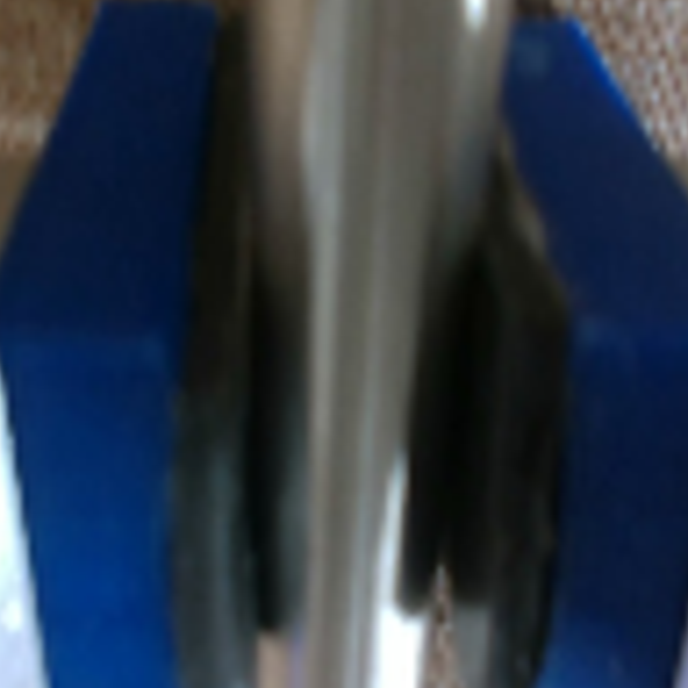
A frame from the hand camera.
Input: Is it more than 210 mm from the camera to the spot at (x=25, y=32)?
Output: No
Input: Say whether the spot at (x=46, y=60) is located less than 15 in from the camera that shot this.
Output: Yes
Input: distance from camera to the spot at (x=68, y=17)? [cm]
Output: 16 cm
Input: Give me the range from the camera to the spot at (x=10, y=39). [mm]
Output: 165 mm
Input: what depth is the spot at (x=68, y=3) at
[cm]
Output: 16 cm
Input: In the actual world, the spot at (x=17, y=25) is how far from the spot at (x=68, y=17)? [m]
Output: 0.01 m
